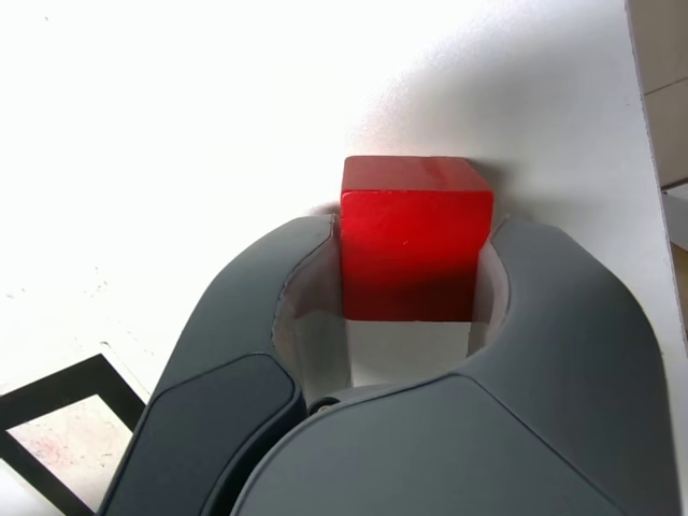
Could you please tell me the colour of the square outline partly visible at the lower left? Black
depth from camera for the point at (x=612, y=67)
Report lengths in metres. 0.129
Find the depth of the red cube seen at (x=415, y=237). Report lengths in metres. 0.109
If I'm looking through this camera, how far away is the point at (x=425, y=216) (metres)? 0.107
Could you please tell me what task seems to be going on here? Gripping a block
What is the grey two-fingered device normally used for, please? It is normally used for grasping and holding objects.
